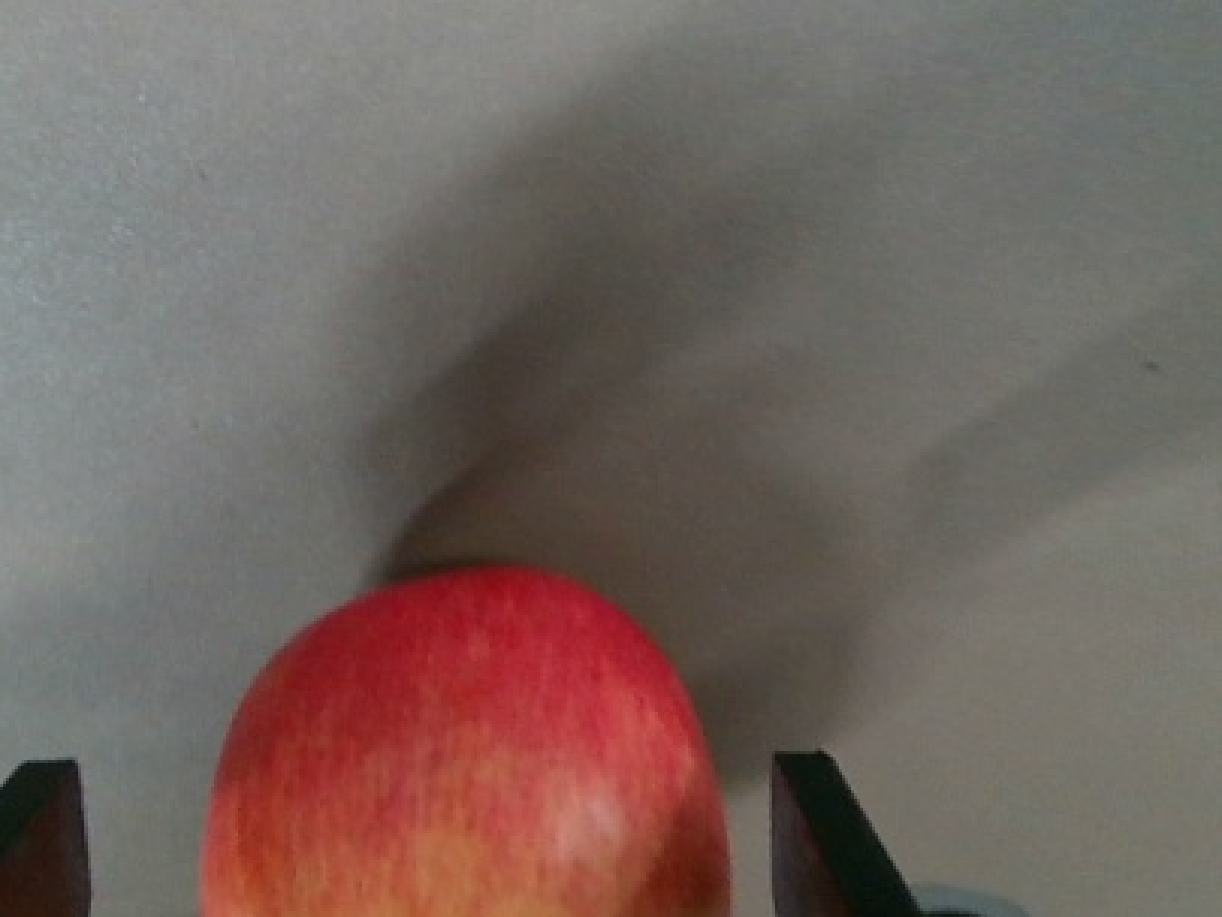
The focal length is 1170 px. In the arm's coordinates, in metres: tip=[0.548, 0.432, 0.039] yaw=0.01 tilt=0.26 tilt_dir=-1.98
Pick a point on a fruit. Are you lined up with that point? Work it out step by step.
Fruit: pixel (463, 870)
Where the gripper would land: (431, 779)
Gap right in the image ≈ 0.008 m
Gap up in the image ≈ 0.008 m (as if seen from straight overhead; perspective puts the point's pixel below the landing spot)
Image right, in the arm's axes = (cos(yaw), sin(yaw)) = (cos(0.01), sin(0.01)) = (1.000, 0.010)
Image up, in the arm's axes = (-sin(yaw), cos(yaw)) = (-0.010, 1.000)
Move = gap right * image right + gap up * image up = 0.008 * (1.000, 0.010) + 0.008 * (-0.010, 1.000) = (0.008, 0.008) m
Goal = tip + move = (0.548, 0.432) + (0.008, 0.008) = (0.556, 0.440) m
Length of the move = sqrt(0.008^2 + 0.008^2) = 0.011 m
Lined up (within 0.02 m)? 0.011 < 0.02, so yes
